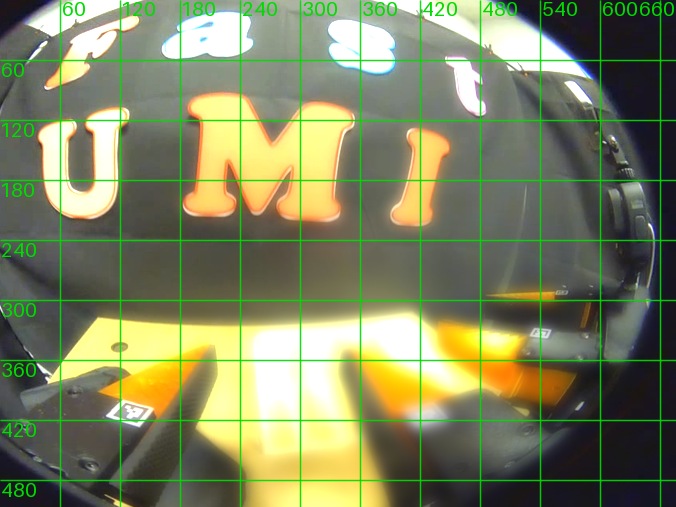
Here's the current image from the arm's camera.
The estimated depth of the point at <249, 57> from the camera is 0.402 m.
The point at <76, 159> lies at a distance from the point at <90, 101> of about 0.189 m.
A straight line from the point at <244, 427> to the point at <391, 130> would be 0.840 m long.
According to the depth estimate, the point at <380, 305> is 0.788 m from the camera.
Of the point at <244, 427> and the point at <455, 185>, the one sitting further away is the point at <455, 185>.
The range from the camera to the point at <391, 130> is 0.586 m.
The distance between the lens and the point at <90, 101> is 0.288 m.
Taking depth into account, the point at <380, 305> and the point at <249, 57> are 0.862 m apart.
